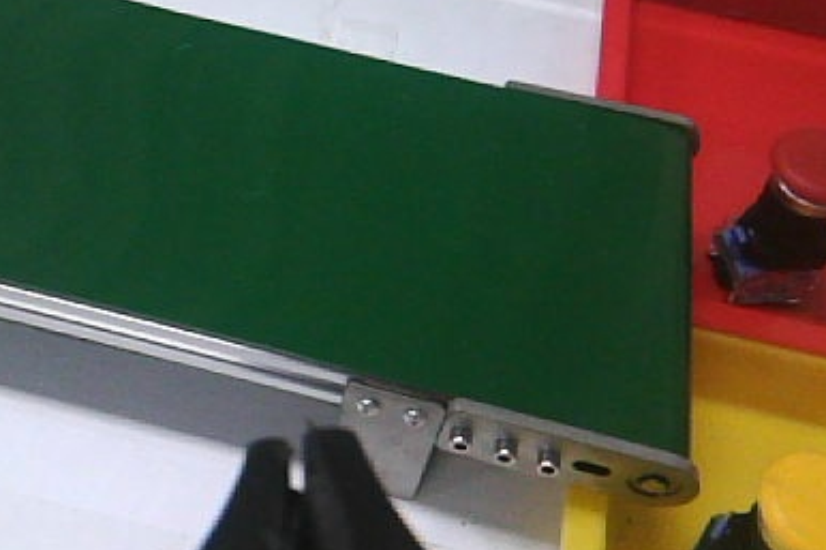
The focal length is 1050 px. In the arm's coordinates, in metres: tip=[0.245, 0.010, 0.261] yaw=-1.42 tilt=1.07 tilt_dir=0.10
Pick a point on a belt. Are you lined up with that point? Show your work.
Belt: at (153, 191)
Where the gripper would land if lowered vertically: below the picture
Error right in the picture ≈ -0.041 m
Error up in the picture ≈ 0.205 m
Picture right, in the arm's axes = (cos(yaw), sin(yaw)) = (cos(-1.42), sin(-1.42)) = (0.150, -0.989)
Picture up, in the arm's axes = (-sin(yaw), cos(yaw)) = (0.989, 0.150)
Move = error right × picture right + error up × picture up = -0.041 × (0.150, -0.989) + 0.205 × (0.989, 0.150) = (0.197, 0.071) m
Target = tip + move = (0.245, 0.010) + (0.197, 0.071) = (0.442, 0.081) m
Length of the move = √(0.197² + 0.071²) = 0.209 m
Lined up (within 0.02 m)? 0.209 ≥ 0.02, so no
